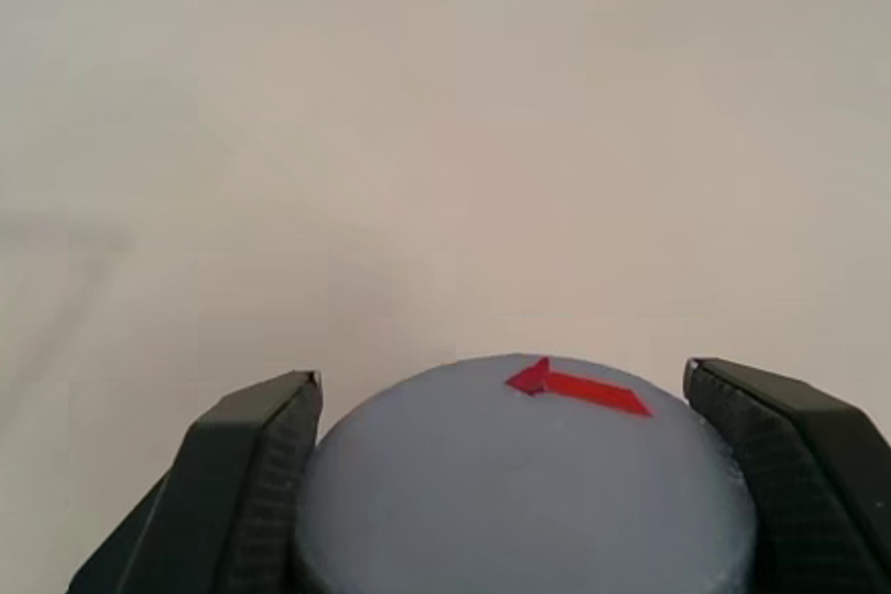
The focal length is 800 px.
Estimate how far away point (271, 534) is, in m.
0.07
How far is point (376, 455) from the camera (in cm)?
8.5
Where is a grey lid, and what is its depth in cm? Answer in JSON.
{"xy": [530, 530], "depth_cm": 7.4}
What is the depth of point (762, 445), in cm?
7.7
